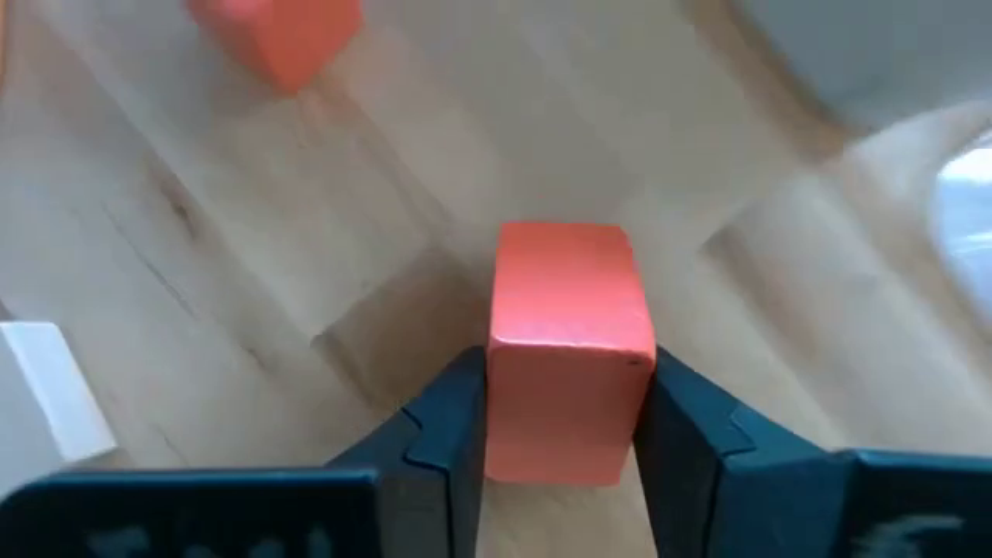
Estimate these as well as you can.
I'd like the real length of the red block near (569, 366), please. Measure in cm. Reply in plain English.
5.5 cm.
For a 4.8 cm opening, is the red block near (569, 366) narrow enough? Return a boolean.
True
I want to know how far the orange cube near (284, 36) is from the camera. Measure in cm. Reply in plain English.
10.5 cm or so.
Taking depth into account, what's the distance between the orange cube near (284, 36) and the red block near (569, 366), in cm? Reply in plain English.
I'd say 8.9 cm.
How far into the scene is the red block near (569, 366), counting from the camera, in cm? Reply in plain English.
About 8.7 cm.
